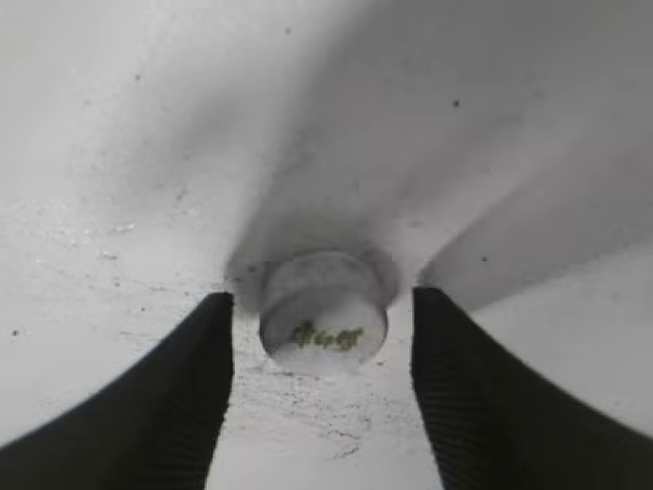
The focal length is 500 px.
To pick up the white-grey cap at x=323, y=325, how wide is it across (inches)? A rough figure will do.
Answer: Close to 1 in.
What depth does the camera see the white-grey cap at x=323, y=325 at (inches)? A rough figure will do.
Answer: Maybe 4 in.
